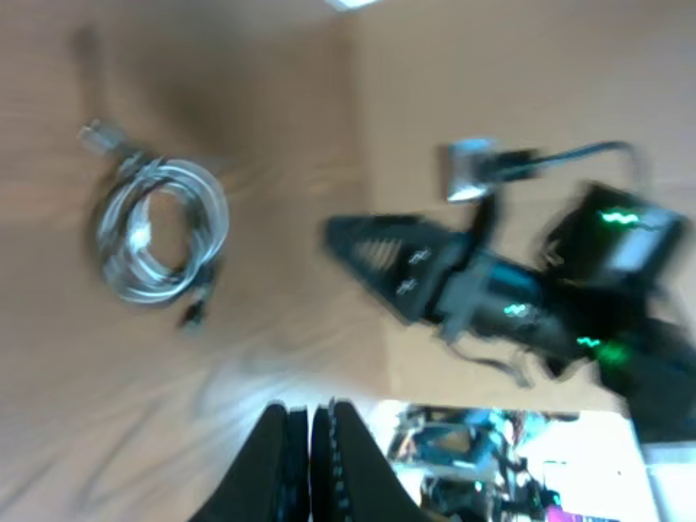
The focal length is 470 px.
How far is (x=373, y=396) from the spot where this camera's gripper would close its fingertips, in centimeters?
89.6

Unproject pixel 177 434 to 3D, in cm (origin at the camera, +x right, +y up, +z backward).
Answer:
(-17.3, -17.5, -46.2)

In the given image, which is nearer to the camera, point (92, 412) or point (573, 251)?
point (573, 251)

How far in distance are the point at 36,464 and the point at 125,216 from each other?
212 mm

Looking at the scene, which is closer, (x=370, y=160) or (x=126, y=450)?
(x=126, y=450)

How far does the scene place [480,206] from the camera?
1.046ft

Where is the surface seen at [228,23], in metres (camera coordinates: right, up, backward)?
(-0.149, 0.295, -0.573)

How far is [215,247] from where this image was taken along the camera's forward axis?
52.8cm

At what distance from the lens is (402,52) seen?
2.970 feet

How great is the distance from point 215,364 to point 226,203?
189mm

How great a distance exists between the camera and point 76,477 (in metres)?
0.36

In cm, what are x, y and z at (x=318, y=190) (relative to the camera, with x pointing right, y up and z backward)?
(-5.1, 11.6, -77.6)

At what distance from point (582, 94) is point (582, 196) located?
23.14 inches

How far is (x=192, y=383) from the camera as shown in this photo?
0.49 meters

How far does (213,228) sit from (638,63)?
2.352 feet

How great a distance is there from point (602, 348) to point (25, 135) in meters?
0.44

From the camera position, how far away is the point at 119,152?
1.355ft

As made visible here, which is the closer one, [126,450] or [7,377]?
[7,377]

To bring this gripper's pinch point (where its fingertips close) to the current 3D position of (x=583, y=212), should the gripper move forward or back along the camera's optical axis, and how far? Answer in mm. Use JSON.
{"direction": "forward", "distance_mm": 223}

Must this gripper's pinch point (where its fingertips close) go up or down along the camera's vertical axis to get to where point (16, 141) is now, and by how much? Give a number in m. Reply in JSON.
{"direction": "up", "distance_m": 0.123}

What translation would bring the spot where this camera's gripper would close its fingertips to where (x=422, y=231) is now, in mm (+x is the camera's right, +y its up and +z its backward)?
(55, 53, -212)

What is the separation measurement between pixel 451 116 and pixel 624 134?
11.08 inches

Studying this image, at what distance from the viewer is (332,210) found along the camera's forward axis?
32.49 inches

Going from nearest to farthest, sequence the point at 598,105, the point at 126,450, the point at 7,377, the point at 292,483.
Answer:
the point at 292,483
the point at 7,377
the point at 126,450
the point at 598,105

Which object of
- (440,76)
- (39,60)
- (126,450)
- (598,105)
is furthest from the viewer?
(440,76)

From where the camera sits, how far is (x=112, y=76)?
1.348 ft

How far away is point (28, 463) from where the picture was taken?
0.33m
